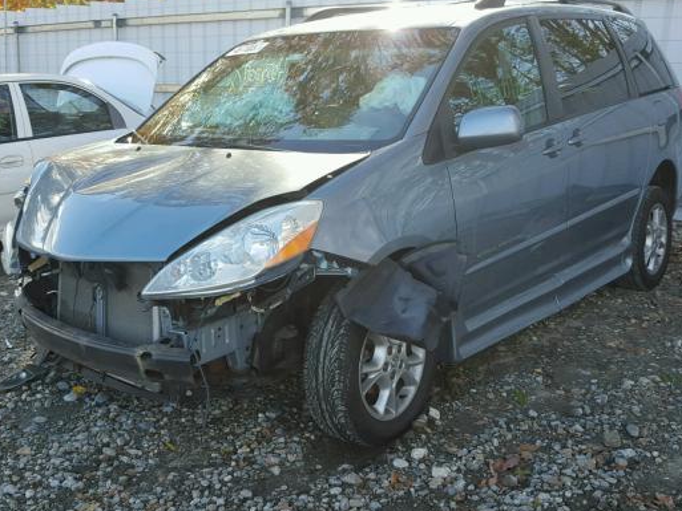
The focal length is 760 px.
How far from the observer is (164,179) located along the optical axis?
3.16 metres

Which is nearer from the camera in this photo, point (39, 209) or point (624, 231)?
point (39, 209)

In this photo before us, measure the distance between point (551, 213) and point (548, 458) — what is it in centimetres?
129

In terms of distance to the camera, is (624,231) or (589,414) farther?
(624,231)

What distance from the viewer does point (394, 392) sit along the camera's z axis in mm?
3300

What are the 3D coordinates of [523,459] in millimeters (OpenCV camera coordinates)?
(768, 863, 3221)

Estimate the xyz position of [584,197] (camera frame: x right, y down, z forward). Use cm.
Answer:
(134, -32, 417)

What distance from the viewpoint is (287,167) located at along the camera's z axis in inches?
121

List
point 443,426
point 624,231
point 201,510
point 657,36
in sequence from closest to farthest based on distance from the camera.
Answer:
point 201,510, point 443,426, point 624,231, point 657,36

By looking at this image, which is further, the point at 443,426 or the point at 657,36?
the point at 657,36

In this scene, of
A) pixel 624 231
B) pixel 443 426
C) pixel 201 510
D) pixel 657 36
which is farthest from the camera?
pixel 657 36

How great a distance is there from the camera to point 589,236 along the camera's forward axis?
171 inches

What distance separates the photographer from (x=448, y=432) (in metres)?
3.45

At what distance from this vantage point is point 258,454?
3261mm

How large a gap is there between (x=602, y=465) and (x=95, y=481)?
2079 millimetres

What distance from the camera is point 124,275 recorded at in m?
3.00

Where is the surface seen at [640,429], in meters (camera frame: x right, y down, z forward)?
(1.35, 0.79, 3.45)

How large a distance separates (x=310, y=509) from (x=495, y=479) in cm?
76

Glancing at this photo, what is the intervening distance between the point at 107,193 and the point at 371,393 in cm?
140

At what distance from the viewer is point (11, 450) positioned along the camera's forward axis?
333cm

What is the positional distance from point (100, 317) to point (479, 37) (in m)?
2.16

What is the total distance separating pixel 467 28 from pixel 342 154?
1012mm

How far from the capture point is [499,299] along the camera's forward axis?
369 cm
